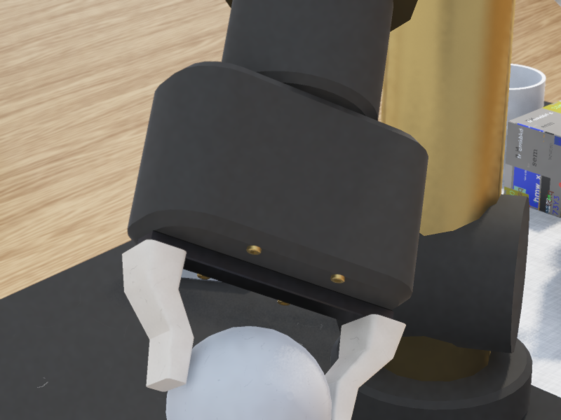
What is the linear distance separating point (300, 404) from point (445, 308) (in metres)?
0.45

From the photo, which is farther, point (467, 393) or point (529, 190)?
point (529, 190)

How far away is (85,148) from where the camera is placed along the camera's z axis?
4096 mm

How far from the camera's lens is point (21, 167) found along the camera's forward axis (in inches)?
156.23

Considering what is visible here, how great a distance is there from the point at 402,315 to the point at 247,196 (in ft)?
1.49

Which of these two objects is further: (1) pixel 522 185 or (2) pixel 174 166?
(1) pixel 522 185

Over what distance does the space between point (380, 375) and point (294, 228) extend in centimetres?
48.2

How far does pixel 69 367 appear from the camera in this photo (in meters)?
1.05

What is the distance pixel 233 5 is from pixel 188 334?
135mm

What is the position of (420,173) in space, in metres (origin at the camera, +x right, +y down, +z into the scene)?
(0.052, -0.014, 0.541)

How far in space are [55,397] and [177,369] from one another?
1.802 feet

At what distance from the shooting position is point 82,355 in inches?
42.09

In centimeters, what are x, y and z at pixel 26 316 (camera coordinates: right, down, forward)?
(-19.5, 8.2, 112.7)

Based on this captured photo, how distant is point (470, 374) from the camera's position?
96.8 centimetres

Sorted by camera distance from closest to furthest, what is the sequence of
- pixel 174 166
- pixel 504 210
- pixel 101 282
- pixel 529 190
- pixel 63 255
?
pixel 174 166
pixel 504 210
pixel 101 282
pixel 529 190
pixel 63 255

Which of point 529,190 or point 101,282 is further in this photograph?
point 529,190

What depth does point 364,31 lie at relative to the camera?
1.761 ft

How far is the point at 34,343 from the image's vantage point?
1.09 metres

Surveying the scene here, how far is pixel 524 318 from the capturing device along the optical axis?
1.12 meters

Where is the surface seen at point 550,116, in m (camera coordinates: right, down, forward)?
(0.242, -0.084, 1.312)

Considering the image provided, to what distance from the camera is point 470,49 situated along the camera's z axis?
0.90m

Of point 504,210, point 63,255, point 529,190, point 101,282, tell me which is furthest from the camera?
point 63,255

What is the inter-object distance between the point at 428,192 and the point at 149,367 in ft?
1.47
